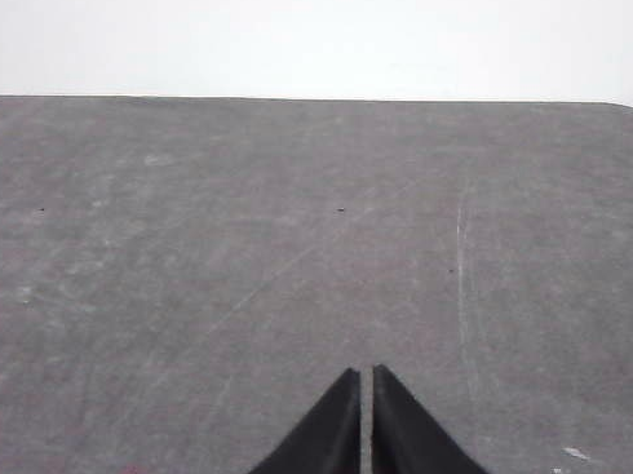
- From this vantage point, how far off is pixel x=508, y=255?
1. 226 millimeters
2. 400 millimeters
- 2
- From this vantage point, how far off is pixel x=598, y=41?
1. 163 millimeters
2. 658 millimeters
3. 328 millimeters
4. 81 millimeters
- 2
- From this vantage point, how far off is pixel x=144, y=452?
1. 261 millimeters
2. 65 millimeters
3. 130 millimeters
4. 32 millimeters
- 1
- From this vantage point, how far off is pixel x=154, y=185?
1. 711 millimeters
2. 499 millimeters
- 2
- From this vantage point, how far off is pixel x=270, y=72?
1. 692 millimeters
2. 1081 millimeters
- 1
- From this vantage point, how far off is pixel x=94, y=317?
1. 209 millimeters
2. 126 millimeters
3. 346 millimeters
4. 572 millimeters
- 3
